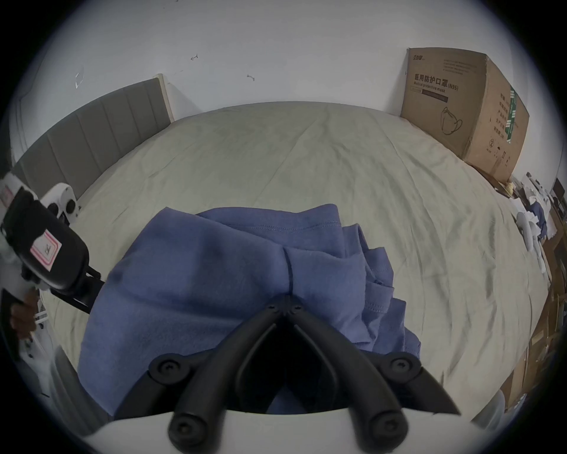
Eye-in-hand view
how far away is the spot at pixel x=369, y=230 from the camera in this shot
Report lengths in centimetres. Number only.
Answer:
15.5
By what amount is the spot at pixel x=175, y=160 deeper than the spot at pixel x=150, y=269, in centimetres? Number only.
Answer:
19.2
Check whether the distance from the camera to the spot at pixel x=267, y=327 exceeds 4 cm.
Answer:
Yes.
